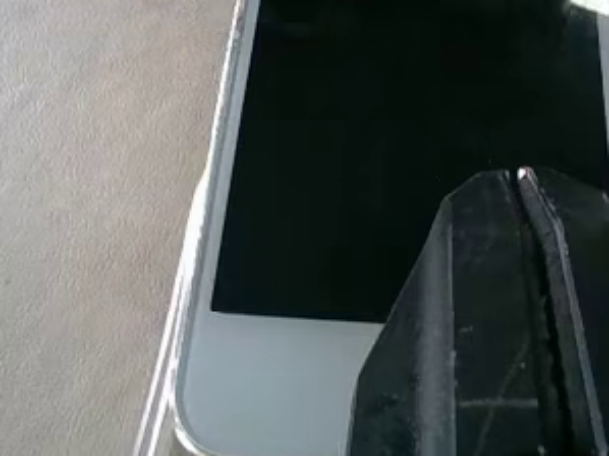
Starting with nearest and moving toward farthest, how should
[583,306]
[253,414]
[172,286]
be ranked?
1. [583,306]
2. [253,414]
3. [172,286]

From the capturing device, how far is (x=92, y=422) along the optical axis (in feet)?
0.35

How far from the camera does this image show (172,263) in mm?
115

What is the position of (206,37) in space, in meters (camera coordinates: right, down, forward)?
(-0.016, -0.031, 0.132)

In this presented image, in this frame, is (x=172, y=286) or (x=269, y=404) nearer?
(x=269, y=404)

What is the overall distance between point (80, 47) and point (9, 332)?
0.154ft

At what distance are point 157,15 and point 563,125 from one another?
2.72 inches

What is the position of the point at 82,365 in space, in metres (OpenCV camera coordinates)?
(-0.028, 0.017, 0.110)

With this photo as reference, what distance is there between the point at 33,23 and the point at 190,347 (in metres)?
0.07

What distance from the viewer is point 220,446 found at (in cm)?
9.2

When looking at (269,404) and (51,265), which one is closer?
(269,404)

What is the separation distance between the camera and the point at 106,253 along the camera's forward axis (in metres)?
0.12

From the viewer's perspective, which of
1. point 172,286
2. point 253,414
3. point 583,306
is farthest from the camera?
point 172,286

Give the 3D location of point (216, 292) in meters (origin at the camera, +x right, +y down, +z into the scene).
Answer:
(-0.010, 0.007, 0.099)

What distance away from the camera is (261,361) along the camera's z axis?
0.312 feet

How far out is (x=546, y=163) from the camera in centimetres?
10.5

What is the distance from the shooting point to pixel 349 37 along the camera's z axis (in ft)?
0.38

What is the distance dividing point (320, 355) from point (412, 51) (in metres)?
0.05

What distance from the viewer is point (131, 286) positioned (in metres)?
0.12

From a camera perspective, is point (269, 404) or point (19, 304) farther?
point (19, 304)

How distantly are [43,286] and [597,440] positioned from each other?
0.08 m

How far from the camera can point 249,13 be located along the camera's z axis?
116mm

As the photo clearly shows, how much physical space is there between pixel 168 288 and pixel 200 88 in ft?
0.11
